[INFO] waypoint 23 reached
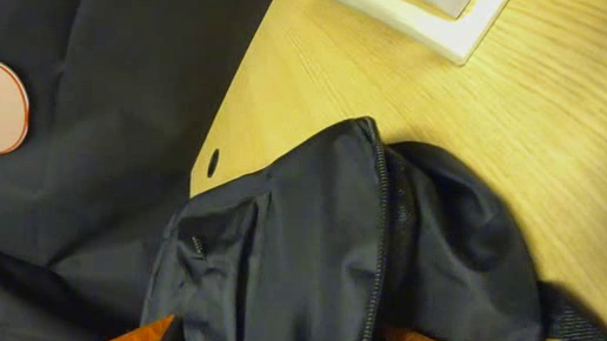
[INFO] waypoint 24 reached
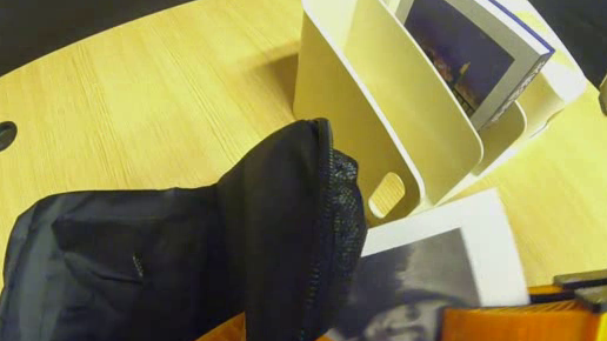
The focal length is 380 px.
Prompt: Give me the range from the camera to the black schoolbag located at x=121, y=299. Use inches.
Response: Around 10.5 inches.

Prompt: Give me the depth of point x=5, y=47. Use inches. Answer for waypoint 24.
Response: Looks like 14.4 inches.

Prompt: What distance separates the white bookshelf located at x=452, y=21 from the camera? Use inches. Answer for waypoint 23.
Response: About 7.7 inches from the camera.

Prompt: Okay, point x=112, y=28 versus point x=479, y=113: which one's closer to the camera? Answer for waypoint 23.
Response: Point x=479, y=113 is closer.

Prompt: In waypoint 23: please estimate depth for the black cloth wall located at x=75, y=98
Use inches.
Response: Around 22.2 inches.

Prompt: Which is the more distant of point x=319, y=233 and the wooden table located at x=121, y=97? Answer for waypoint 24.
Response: That would be the wooden table located at x=121, y=97.

